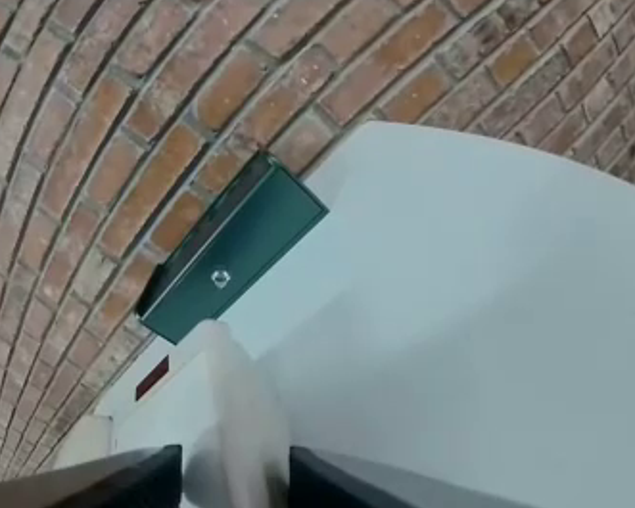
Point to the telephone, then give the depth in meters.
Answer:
[231, 413], 0.090 meters

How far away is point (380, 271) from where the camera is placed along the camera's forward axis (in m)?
0.198

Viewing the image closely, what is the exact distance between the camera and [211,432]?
0.085 metres

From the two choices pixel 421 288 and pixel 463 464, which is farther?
pixel 421 288

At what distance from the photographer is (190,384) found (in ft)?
0.325

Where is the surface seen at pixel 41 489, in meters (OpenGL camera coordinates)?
(-0.060, -0.053, -0.032)

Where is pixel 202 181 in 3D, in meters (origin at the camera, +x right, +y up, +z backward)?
(-0.156, 0.107, -0.387)

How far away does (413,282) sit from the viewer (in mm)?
174

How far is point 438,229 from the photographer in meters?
0.187

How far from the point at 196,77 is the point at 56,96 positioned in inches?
7.89

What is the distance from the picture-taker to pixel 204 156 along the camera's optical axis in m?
0.375

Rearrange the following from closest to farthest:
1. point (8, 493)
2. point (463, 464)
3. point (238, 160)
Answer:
point (8, 493) < point (463, 464) < point (238, 160)

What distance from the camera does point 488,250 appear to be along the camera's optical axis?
154 mm

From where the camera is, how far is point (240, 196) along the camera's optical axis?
0.287 meters

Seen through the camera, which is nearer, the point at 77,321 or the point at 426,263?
the point at 426,263

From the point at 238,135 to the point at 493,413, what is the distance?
0.390 m

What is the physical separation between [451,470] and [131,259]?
476 millimetres

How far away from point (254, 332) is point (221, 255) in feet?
0.289
